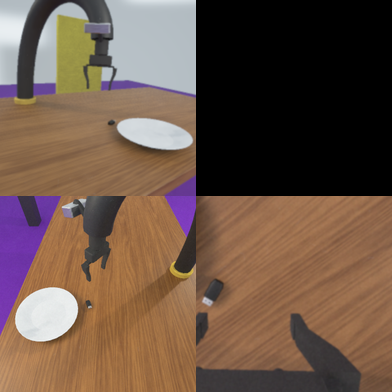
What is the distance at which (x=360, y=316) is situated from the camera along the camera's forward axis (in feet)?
1.04

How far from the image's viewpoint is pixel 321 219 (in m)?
0.28

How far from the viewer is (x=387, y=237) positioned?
0.962 ft

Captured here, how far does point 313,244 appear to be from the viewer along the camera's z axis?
0.927ft

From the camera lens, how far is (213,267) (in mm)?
272
